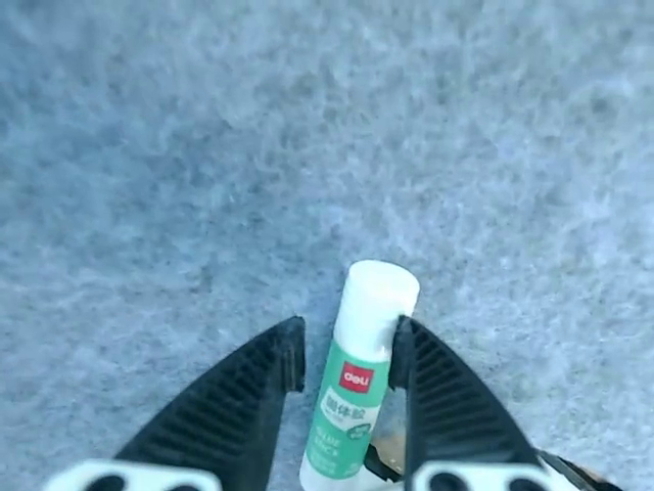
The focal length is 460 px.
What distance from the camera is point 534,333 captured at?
0.460 feet

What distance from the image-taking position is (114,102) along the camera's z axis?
0.362 feet

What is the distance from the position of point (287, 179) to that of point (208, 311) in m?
0.048

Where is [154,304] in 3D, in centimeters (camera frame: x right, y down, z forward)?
(-5.4, 1.7, 13.6)

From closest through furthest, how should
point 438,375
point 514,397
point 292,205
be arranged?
point 438,375 → point 292,205 → point 514,397

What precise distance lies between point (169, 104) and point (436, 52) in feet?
0.211

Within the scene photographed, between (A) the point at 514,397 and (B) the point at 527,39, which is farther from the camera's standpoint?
(A) the point at 514,397

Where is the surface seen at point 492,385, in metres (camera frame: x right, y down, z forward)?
(0.049, 0.045, 0.149)

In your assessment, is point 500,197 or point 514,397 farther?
point 514,397

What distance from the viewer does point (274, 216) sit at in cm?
12.4

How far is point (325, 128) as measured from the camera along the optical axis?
0.113m

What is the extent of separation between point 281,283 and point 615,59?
101mm

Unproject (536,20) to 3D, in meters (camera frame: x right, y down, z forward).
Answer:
(0.044, -0.050, 0.104)

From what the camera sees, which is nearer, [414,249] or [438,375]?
[438,375]

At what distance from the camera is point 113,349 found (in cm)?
14.3

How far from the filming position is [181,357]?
14.6cm

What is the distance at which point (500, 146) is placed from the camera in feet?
0.380

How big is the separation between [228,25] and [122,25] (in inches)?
0.93

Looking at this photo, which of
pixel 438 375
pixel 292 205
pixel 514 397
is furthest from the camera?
pixel 514 397

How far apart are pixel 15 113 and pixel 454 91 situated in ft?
0.347

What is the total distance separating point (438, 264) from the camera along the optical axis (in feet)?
0.428

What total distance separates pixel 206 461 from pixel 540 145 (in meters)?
0.103

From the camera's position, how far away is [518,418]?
0.155 m
